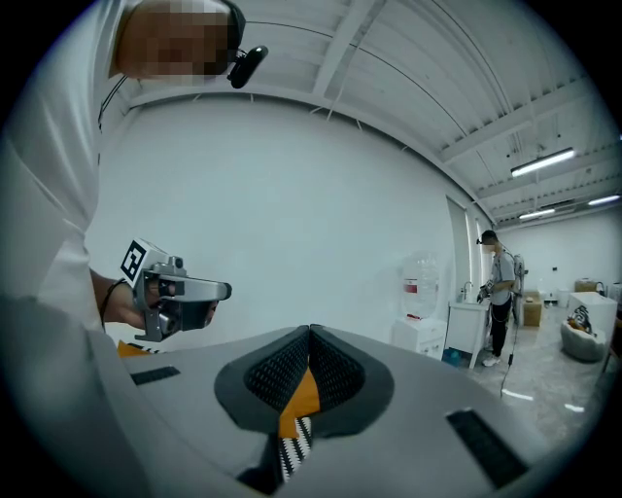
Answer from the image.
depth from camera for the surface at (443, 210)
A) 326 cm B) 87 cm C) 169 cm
C) 169 cm

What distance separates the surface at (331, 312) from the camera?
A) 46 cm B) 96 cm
B) 96 cm

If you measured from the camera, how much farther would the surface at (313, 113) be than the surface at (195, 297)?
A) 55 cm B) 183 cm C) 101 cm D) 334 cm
C) 101 cm

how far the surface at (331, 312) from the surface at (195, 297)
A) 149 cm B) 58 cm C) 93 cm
C) 93 cm

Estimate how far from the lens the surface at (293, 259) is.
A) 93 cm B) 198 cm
A) 93 cm

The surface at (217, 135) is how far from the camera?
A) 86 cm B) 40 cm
A) 86 cm

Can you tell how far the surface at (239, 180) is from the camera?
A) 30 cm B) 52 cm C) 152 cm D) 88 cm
D) 88 cm

